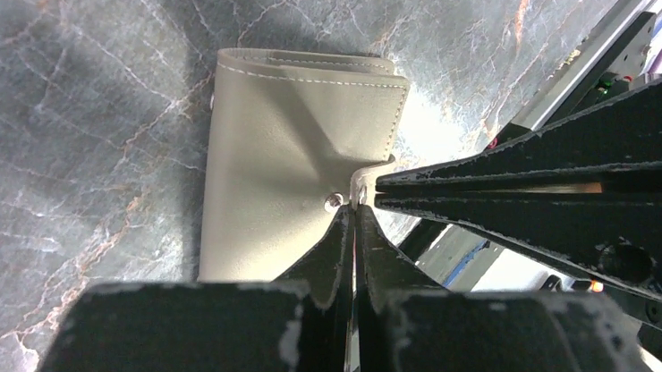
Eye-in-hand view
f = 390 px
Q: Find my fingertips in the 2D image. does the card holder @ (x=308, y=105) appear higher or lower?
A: Higher.
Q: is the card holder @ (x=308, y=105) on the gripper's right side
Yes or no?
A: No.
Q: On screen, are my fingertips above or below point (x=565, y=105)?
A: Below.
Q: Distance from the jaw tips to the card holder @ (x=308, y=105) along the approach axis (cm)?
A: 1.4 cm.
